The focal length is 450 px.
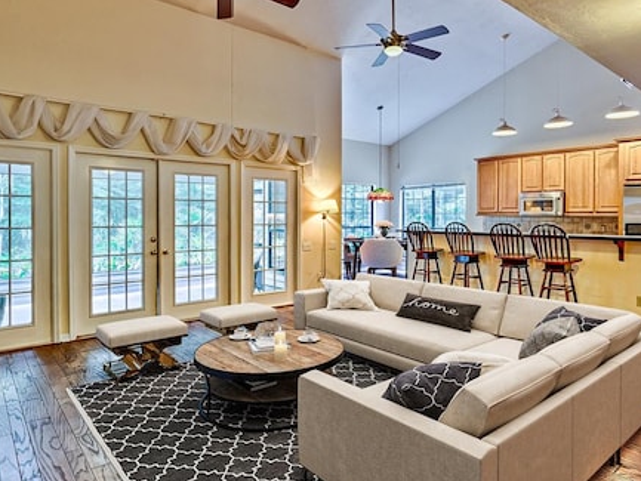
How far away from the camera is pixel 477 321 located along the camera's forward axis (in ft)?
12.4

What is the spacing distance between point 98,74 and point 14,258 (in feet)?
7.09

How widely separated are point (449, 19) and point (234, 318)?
5334 mm

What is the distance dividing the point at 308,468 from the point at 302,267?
4.77m

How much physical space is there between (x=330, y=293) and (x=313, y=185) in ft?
9.13

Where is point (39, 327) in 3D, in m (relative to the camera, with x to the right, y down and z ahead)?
(-2.98, 0.92, 4.87)

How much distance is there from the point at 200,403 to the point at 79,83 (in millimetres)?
3724

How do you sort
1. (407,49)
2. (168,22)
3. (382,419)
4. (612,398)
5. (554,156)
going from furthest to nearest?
(554,156), (168,22), (407,49), (612,398), (382,419)

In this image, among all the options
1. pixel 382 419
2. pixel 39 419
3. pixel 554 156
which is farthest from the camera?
pixel 554 156

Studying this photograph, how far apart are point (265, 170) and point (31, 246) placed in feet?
9.94

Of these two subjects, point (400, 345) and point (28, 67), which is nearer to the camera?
point (400, 345)

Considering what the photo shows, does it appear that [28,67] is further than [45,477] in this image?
Yes

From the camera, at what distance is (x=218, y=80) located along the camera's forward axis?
589 centimetres

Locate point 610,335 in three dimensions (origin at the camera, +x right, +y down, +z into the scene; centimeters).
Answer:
(162, 52, 250)

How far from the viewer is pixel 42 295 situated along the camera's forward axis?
4877 millimetres

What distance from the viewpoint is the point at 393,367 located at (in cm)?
377

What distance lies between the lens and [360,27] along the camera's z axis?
6266mm

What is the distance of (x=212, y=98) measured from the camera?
5.85 metres

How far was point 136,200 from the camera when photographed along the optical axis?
5471 millimetres

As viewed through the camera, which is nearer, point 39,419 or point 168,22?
point 39,419

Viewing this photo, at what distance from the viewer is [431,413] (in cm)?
187

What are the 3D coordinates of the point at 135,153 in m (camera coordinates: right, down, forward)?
(-2.20, -1.05, 5.37)

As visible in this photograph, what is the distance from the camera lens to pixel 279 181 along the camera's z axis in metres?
6.71
